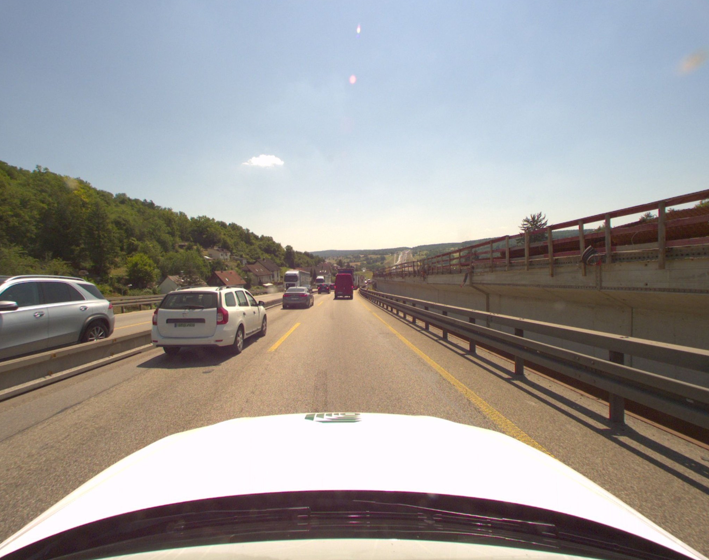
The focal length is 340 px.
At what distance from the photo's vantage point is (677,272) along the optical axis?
936 centimetres

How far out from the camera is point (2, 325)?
5.10m

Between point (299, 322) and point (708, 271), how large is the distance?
38.9ft

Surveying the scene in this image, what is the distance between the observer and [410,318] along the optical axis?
1573 centimetres

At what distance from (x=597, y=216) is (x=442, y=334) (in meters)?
6.35

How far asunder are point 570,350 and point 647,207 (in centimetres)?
834

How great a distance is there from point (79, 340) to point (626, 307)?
627 inches

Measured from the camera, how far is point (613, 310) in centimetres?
1273

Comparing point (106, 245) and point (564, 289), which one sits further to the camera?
point (106, 245)

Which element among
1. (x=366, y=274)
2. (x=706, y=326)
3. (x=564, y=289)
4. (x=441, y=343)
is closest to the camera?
(x=441, y=343)

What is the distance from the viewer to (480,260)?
70.4 feet

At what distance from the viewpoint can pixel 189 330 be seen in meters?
6.12

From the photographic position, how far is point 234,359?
22.7 feet

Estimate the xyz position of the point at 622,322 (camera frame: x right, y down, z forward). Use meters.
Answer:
(9.10, 1.44, 12.40)

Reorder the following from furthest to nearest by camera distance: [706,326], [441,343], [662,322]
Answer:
[662,322] > [706,326] > [441,343]

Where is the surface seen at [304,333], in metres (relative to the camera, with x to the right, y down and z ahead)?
(-1.67, 1.70, 10.92)

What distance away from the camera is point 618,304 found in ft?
40.6

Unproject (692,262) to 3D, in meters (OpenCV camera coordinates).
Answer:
(8.21, -0.42, 9.02)

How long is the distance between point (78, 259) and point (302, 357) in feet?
298

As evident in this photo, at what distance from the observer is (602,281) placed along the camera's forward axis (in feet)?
38.5

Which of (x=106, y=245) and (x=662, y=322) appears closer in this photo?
(x=662, y=322)

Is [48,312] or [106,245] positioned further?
[106,245]

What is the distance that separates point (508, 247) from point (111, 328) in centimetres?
1634
